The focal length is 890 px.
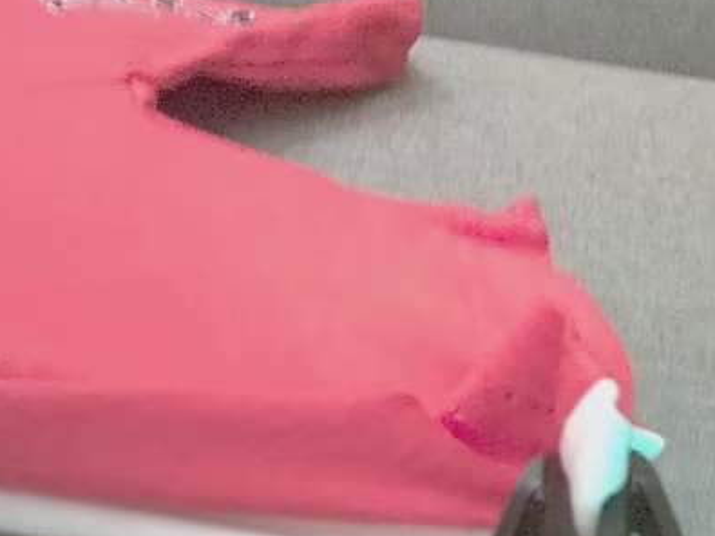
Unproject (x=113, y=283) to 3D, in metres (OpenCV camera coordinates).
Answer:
(-0.044, 0.004, 0.184)

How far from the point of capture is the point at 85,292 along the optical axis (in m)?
0.182

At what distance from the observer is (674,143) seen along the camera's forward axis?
0.262 metres

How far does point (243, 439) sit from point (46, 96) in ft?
0.377

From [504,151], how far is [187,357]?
0.121 m

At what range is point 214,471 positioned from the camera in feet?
0.481

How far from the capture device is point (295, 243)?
7.60 inches

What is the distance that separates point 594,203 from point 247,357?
114 millimetres

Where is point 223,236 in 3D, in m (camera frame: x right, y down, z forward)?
(-0.026, -0.006, 0.194)

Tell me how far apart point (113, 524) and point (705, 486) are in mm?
112

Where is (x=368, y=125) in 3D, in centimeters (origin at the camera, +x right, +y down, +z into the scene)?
(0.4, -3.8, 26.0)

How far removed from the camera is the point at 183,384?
16.1 cm

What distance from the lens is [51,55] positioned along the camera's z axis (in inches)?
9.42

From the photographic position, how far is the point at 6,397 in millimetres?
157

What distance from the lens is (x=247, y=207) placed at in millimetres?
202

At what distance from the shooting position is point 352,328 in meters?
0.172

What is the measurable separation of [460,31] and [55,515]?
32.2 centimetres
